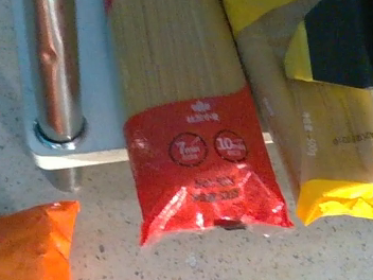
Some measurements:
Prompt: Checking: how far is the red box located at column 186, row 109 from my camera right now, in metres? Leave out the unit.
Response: 0.237

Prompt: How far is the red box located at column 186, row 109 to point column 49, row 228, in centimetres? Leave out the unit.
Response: 10.6

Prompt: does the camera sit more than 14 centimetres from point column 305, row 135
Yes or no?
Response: yes

